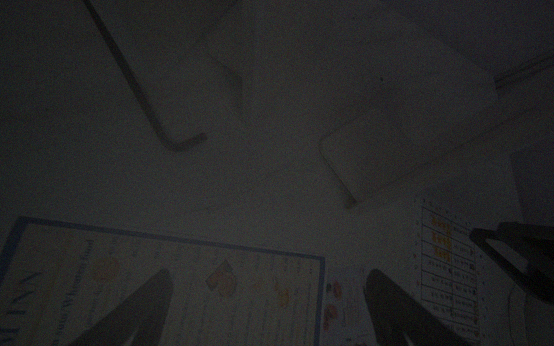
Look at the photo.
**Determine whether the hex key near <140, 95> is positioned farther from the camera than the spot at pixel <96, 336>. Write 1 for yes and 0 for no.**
1

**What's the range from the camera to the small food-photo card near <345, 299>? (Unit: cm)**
about 24.6 cm

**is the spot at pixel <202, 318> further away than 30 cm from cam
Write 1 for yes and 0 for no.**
0

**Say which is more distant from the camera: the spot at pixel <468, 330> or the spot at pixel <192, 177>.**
the spot at pixel <468, 330>

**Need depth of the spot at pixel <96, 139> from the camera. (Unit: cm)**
about 18.1 cm

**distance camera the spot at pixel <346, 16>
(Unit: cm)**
about 36.0 cm

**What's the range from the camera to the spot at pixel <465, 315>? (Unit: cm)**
about 32.6 cm

